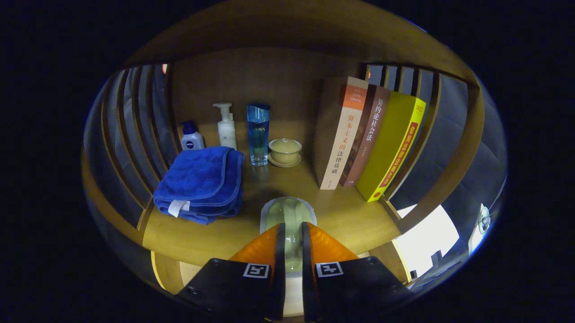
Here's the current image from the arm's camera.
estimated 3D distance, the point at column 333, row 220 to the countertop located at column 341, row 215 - 2.4 cm
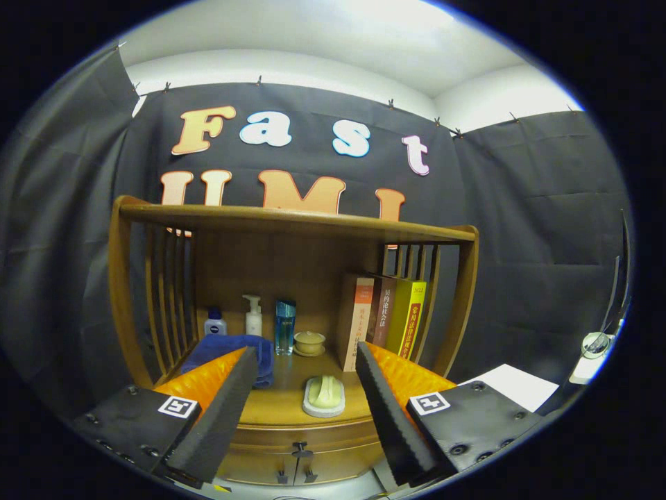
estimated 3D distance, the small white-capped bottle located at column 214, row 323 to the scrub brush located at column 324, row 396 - 36.5 cm
